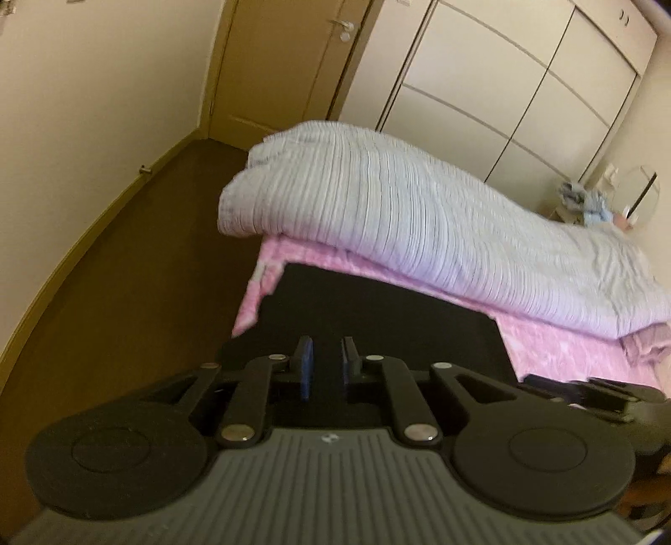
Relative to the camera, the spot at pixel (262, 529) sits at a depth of 0.036 metres.
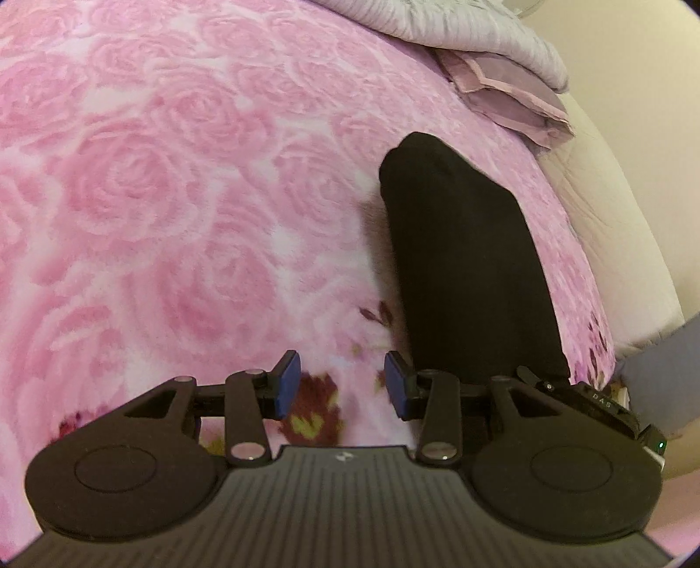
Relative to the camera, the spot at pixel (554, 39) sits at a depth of 0.820 metres.
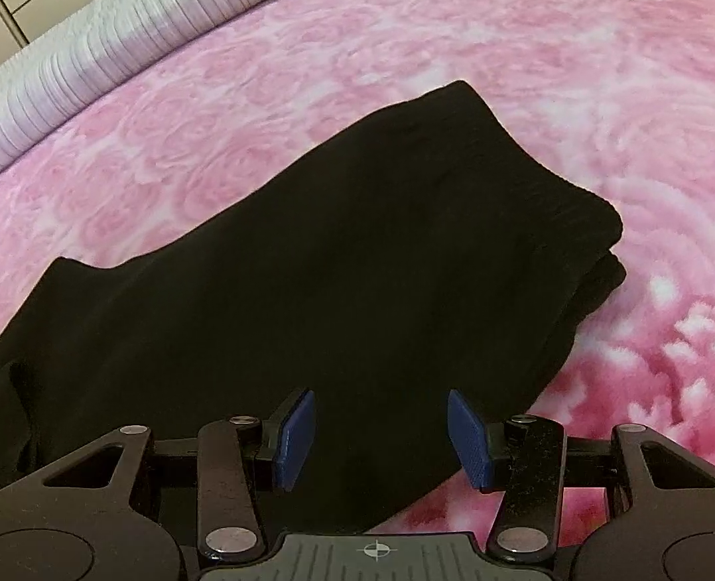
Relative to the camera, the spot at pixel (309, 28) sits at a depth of 0.538 metres.
